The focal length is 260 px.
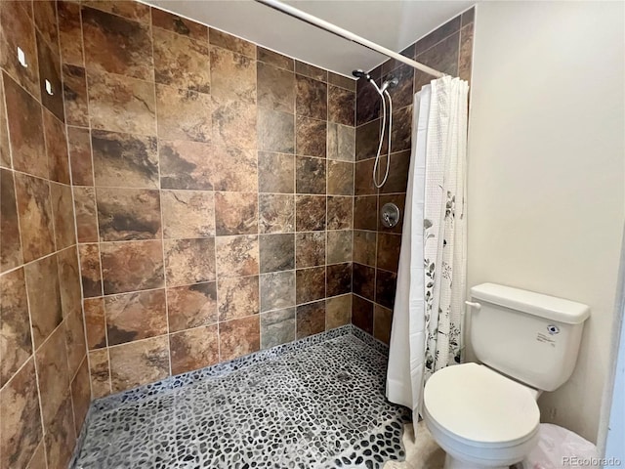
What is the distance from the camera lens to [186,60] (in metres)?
1.58

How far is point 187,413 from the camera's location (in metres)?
1.51

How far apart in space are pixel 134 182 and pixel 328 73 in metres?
1.65

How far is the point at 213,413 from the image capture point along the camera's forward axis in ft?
4.93

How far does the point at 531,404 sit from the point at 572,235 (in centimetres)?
74

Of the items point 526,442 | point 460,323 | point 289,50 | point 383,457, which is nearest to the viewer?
point 526,442

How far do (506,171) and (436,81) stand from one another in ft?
1.98

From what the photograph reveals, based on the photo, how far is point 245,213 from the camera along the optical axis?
184 centimetres

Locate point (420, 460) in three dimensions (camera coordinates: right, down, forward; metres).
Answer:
(0.52, 1.10, 1.25)

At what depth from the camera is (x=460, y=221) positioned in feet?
4.84

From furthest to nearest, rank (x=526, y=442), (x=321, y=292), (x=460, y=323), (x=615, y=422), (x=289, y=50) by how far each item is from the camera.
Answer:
(x=321, y=292)
(x=289, y=50)
(x=460, y=323)
(x=526, y=442)
(x=615, y=422)

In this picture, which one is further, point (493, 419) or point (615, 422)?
point (493, 419)

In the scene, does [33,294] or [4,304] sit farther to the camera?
[33,294]

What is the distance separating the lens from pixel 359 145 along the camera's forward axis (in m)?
2.24

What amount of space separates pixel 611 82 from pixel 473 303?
109cm

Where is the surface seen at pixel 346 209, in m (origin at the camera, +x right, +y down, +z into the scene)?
(0.30, -0.22, 2.30)

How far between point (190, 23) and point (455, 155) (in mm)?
1748

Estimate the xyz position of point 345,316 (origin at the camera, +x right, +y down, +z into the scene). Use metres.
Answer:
(0.30, 0.76, 2.40)

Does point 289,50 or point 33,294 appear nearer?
point 33,294

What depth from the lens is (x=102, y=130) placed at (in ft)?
4.63

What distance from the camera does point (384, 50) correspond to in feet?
4.23

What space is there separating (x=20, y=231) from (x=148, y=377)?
1180 mm

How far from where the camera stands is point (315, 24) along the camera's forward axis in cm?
111
